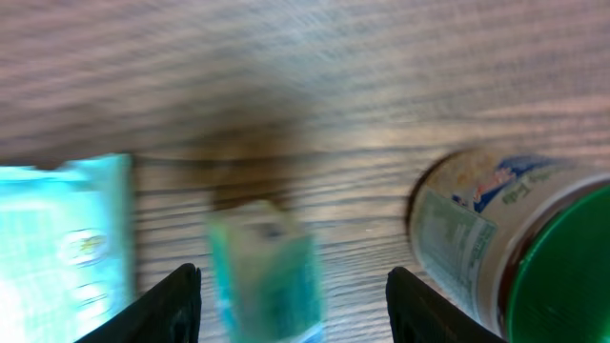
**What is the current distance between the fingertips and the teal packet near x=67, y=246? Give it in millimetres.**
76 millimeters

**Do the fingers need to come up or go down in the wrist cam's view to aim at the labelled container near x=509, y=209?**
up

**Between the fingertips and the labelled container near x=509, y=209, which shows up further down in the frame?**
the fingertips

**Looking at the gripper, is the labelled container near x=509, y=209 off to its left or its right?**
right

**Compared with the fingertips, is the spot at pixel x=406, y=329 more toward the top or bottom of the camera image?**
bottom

